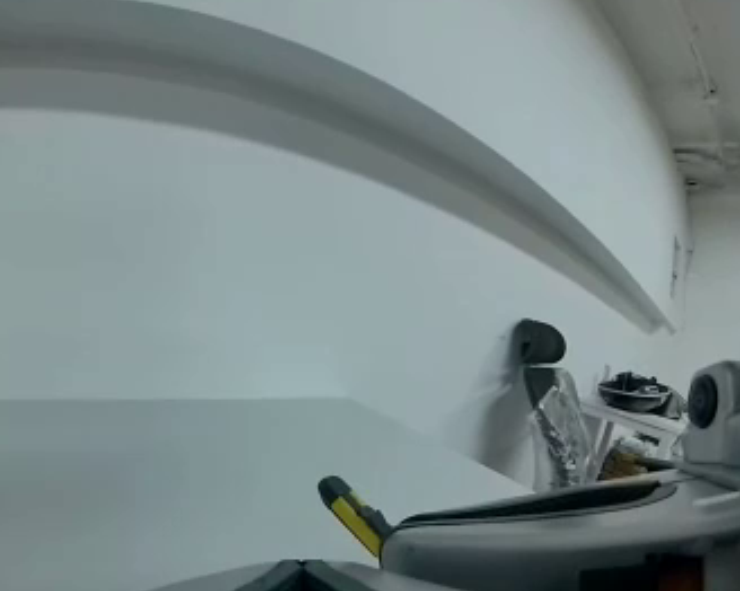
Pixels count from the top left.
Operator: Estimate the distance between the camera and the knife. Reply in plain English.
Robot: Somewhere near 110mm.
